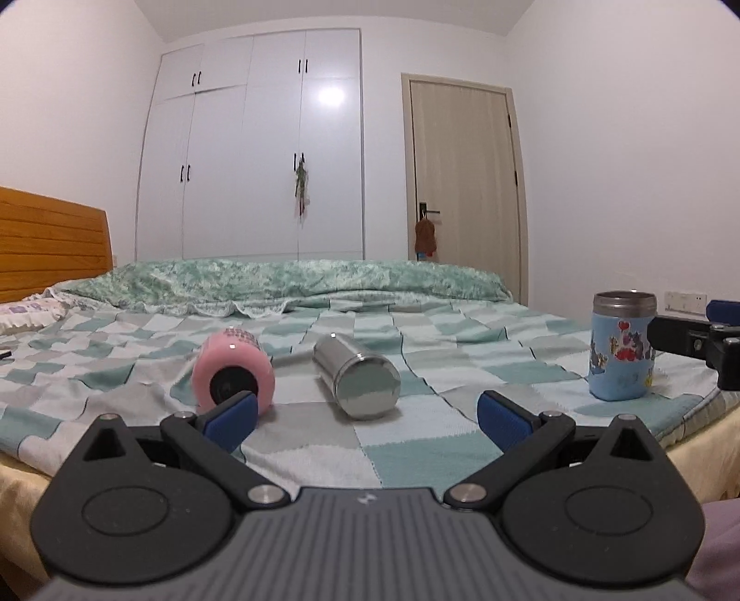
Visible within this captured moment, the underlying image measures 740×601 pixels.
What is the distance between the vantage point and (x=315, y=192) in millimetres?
2224

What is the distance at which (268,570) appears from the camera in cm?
4.0

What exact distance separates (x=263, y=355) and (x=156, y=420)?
125 mm

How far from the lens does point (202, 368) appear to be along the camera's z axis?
0.281 meters

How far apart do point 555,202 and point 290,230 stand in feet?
5.896

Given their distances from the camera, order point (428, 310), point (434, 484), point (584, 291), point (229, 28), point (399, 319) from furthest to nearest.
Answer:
point (229, 28) → point (584, 291) → point (428, 310) → point (399, 319) → point (434, 484)

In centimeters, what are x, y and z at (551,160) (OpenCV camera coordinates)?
(122.3, -101.1, 197.8)

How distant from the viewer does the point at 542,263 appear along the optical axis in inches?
87.60

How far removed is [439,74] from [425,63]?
14.3 cm

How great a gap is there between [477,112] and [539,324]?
7.500 feet

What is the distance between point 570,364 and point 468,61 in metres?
2.789

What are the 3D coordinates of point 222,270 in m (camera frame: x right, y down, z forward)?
(-0.574, -0.144, 1.239)

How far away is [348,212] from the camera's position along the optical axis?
2.256 meters

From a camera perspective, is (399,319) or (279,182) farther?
(279,182)

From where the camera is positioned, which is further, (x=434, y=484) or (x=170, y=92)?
(x=170, y=92)

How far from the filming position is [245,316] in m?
0.980

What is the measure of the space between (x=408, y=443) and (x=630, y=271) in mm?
1726

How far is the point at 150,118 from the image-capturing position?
6.695 ft

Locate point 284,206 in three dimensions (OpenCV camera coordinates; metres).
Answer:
(-0.593, -0.687, 2.216)

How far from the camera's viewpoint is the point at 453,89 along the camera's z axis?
222.4cm

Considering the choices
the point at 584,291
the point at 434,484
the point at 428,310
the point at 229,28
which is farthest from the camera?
the point at 229,28

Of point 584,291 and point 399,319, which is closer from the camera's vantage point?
point 399,319

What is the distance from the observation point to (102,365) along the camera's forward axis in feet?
1.312
